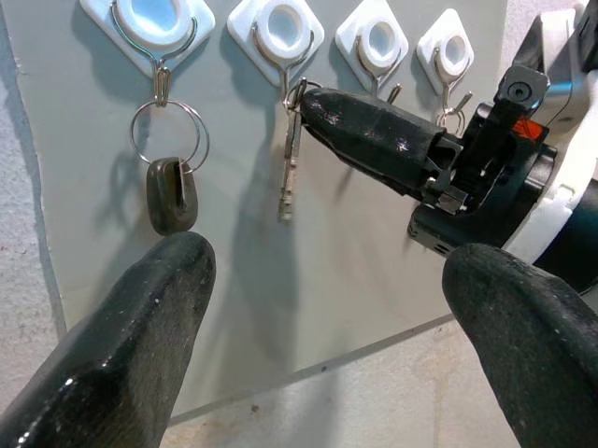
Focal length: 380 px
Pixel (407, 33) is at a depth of 22 centimeters.
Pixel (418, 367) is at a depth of 30 centimeters.
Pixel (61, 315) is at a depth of 16 centimeters.
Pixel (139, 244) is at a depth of 17 centimeters.
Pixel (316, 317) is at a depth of 23 centimeters.
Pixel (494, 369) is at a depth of 8 centimeters.
